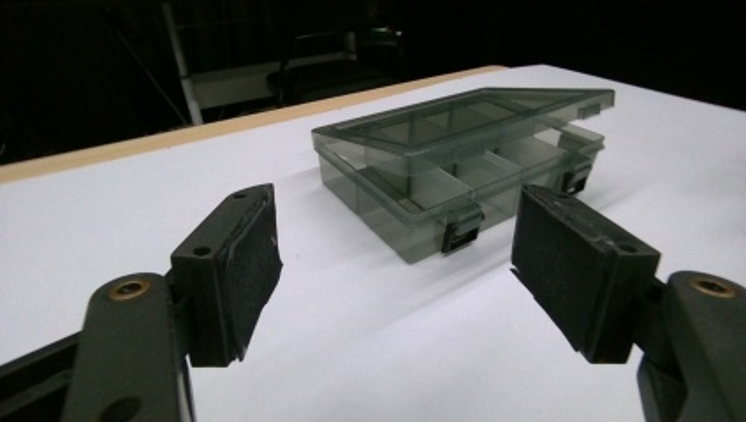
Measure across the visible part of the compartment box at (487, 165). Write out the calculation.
Real size ≈ 21.1 cm
Edges: (343, 200), (601, 138)
Size in the image = √((601 - 343)² + (200 - 138)²) = 265 px
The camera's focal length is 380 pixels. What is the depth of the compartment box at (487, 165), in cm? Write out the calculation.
Distance from the camera = focal length · real size / size in the image = 380 · 21.1 / 265 = 30.3 cm
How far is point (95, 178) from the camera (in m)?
0.345
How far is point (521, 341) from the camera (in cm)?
19.8
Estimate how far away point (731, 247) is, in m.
0.257
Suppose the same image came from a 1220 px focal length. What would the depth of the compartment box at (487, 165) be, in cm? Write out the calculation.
Distance from the camera = focal length · real size / size in the image = 1220 · 21.1 / 265 = 97.1 cm
